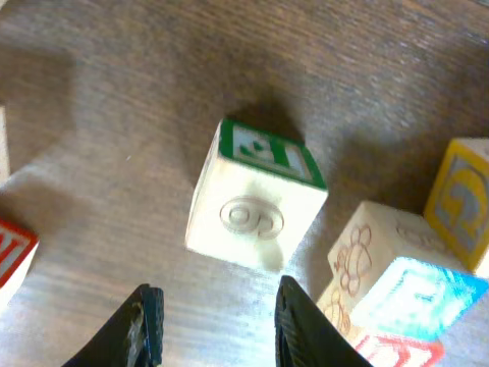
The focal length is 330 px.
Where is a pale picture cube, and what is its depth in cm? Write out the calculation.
Location: (479, 204)
Edge pixels: (478, 139), (478, 274)
Apparent size = 274 - 139 = 135 px
Physical size: about 4.1 cm
Depth = focal length * physical size / apparent size = 330 * 4.1 / 135 = 10.0 cm
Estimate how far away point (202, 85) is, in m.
0.104
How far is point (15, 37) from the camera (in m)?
0.101
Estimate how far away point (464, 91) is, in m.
0.098
